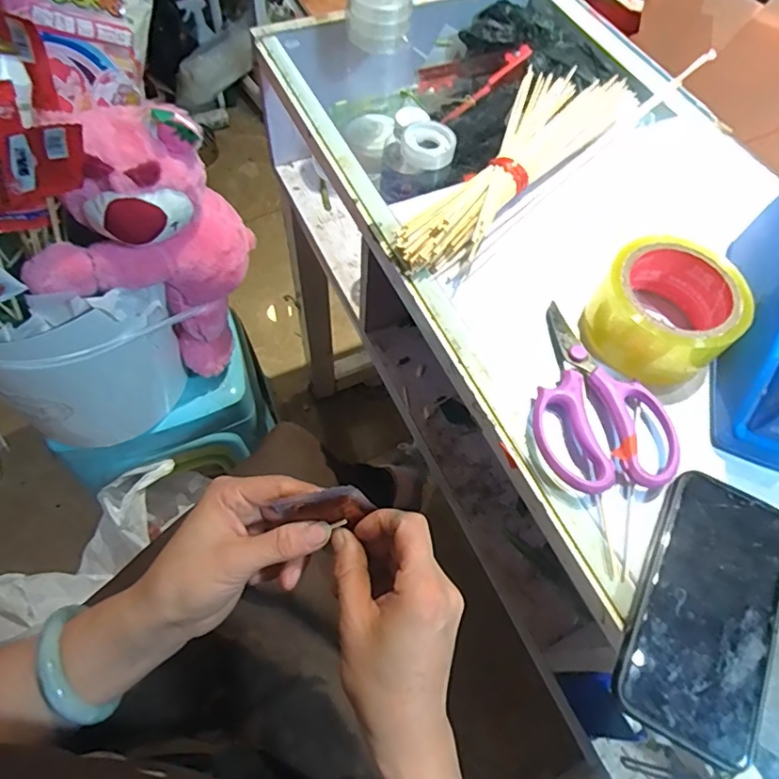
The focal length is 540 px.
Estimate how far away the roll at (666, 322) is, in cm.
40.6
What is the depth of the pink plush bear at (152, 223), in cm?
58.5
